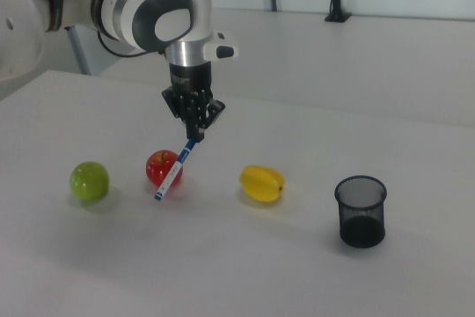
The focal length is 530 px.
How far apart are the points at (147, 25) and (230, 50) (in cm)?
18.2
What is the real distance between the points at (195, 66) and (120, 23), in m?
0.174
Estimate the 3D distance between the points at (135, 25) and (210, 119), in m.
0.257
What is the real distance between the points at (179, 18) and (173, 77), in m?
0.153
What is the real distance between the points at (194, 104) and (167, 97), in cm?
7.1
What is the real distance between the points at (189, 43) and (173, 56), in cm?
4.0
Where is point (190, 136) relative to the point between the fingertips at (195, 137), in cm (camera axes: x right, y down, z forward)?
-1.0, -0.4, -0.5
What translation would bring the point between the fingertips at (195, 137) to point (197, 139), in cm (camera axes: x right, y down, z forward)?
0.6, 0.3, -1.7
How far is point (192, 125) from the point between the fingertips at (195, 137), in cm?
2.7
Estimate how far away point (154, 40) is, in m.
0.813
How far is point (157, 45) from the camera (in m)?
0.828
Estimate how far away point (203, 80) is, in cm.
95.7
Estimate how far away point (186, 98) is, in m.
0.999
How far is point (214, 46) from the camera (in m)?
0.922
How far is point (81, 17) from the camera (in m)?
0.841
